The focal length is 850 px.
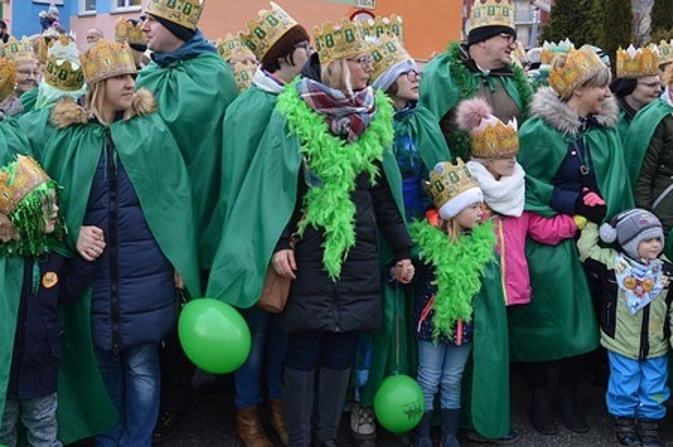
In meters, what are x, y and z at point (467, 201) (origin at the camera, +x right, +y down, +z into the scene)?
(0.68, -0.12, 4.41)

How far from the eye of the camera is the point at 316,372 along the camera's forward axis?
439cm

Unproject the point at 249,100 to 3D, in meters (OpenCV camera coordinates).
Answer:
(-0.46, -0.64, 4.41)

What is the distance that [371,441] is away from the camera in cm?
475

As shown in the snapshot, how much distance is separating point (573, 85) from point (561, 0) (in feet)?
86.7

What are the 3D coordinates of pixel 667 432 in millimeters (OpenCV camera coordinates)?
(1956, 1232, 5144)

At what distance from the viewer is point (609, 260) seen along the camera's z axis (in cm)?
485

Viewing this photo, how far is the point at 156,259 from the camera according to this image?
4.10 metres

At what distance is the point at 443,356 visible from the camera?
473cm

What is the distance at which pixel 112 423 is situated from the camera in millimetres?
4267

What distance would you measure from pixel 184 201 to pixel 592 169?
7.83 ft

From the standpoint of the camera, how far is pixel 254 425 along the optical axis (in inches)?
185

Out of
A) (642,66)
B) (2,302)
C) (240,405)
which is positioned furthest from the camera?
(642,66)

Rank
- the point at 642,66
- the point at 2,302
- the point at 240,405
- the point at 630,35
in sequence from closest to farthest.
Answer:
1. the point at 2,302
2. the point at 240,405
3. the point at 642,66
4. the point at 630,35

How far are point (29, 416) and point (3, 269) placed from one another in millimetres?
734

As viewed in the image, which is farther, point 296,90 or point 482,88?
point 482,88

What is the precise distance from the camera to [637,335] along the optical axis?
15.7 ft

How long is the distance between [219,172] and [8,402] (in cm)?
156

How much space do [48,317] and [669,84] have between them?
3891mm

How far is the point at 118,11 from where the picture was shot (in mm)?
23649

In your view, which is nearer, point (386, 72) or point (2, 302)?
point (2, 302)

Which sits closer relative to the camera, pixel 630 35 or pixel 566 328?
pixel 566 328

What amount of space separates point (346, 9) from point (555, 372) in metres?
21.9
